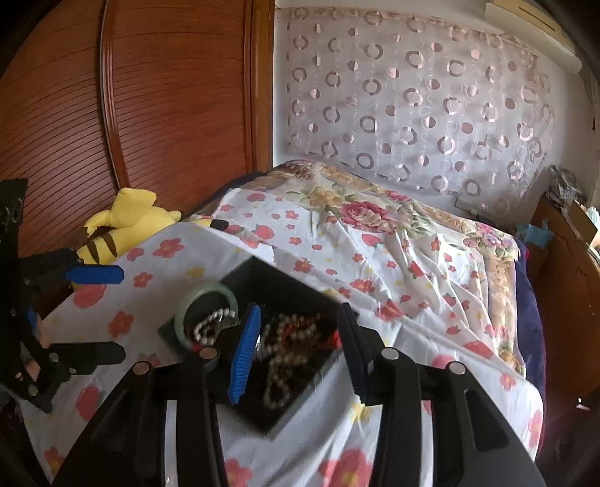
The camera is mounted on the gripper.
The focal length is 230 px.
From where this photo was taken, how far away is the spot at (x=494, y=223)?
1) 1340 mm
2) 10319 mm
3) 5226 mm
4) 2646 mm
1) 1340 mm
the depth at the spot at (x=137, y=294)?
1) 520 mm
2) 259 mm
3) 1041 mm
4) 130 mm
2) 259 mm
i need the depth for the spot at (x=377, y=208)
1) 645 mm
2) 995 mm
3) 418 mm
2) 995 mm
camera to the spot at (x=363, y=432) distance pls
1) 151 mm
2) 328 mm
1) 151 mm
Is the spot at (x=310, y=122) or the spot at (x=389, y=115) the nearer one?
1) the spot at (x=389, y=115)
2) the spot at (x=310, y=122)
1) the spot at (x=389, y=115)
Range to the spot at (x=367, y=377)?
1) 69 mm
2) 121 mm
1) 69 mm
